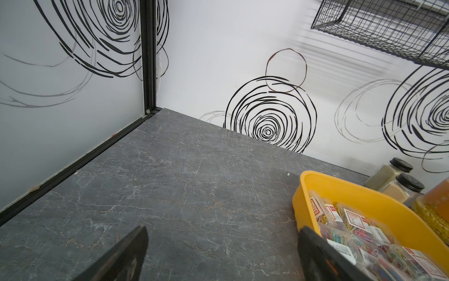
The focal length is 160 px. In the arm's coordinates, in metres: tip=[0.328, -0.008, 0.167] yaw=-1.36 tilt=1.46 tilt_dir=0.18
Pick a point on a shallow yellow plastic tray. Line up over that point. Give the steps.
Shallow yellow plastic tray: at (379, 207)
Going straight down, the gripper lands: below the image
Gap right in the image ~ 0.384 m
Gap up in the image ~ 0.162 m
Image right, in the arm's axes = (cos(yaw), sin(yaw)) = (cos(-1.36), sin(-1.36)) = (0.209, -0.978)
Image up, in the arm's axes = (-sin(yaw), cos(yaw)) = (0.978, 0.209)
Move = gap right * image right + gap up * image up = 0.384 * (0.209, -0.978) + 0.162 * (0.978, 0.209) = (0.239, -0.342) m
Target = tip + move = (0.328, -0.008) + (0.239, -0.342) = (0.567, -0.350) m
Length of the move = sqrt(0.239**2 + (-0.342)**2) = 0.417 m
Lined up before the move (within 0.02 m)? 0.417 >= 0.02, so no
